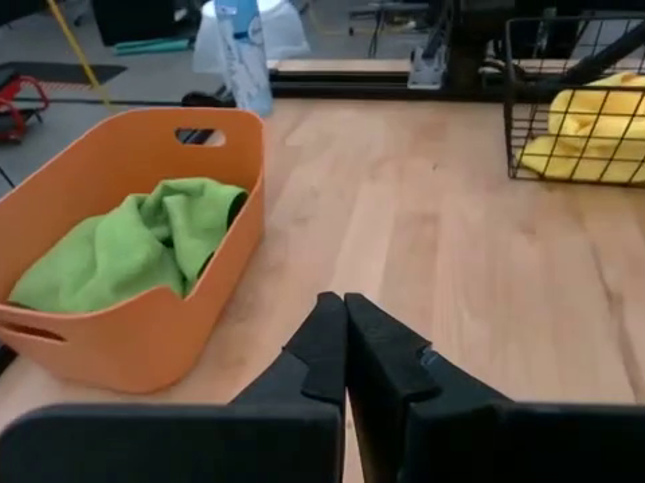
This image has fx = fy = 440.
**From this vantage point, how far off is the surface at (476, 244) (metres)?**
Roughly 0.446 m

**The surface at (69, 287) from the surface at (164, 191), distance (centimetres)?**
Roughly 13.4 cm

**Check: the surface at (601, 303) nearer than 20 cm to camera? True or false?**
False

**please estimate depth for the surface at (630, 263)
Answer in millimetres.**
Roughly 412 mm

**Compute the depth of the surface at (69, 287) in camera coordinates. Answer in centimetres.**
Roughly 33.3 cm

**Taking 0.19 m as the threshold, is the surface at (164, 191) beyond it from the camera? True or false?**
True

